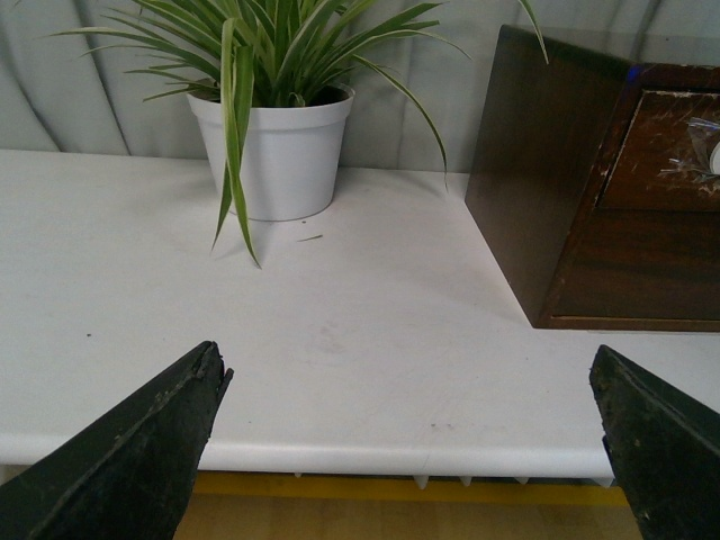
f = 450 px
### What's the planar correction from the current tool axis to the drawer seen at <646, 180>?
0.186 m to the right, then 0.028 m down

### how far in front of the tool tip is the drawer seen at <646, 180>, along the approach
0.217 m

